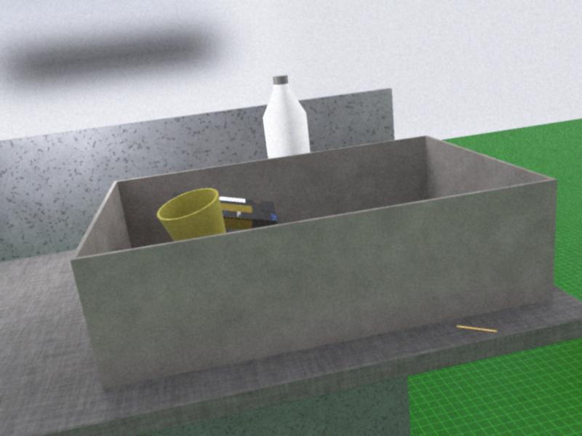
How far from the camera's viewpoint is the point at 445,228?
0.686 metres

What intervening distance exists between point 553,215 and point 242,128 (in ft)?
2.449

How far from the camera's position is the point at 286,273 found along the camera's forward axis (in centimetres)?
66.4

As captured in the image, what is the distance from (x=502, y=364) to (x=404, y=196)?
1.098m

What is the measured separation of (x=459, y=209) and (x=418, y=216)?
0.177ft

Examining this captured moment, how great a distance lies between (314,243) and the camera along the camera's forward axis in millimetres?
660

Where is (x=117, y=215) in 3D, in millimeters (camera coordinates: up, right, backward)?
(4, -296, -932)

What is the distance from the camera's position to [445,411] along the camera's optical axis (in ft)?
5.578

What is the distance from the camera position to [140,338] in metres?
0.654

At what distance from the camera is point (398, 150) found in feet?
3.492

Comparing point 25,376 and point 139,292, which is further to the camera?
point 25,376

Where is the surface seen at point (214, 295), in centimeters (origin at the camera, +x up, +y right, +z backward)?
(-9.3, -9.1, -65.5)

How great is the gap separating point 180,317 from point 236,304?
6.9cm

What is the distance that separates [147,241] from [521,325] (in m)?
0.659

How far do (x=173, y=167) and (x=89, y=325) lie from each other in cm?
67.0

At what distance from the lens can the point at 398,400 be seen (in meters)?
1.573

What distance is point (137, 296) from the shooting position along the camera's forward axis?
0.638m

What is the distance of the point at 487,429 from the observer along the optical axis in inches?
63.18

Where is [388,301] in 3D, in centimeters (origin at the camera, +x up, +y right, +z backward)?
(-10.7, 12.5, -70.1)

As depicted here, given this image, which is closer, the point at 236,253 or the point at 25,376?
the point at 236,253

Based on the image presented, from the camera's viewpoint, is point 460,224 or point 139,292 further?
point 460,224
